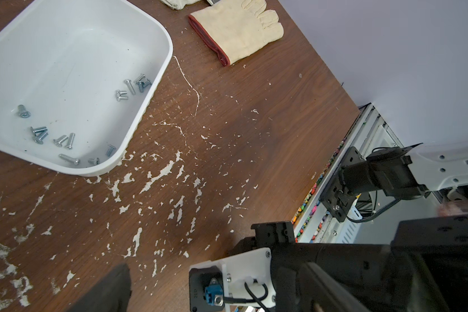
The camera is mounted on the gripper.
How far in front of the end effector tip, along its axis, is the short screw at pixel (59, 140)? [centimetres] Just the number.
17.4
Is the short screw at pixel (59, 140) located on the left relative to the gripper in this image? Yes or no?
yes
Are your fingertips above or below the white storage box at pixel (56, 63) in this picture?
below
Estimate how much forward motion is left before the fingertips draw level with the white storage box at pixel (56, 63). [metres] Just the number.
0.245
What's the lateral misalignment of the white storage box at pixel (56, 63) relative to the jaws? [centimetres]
left: 22.8
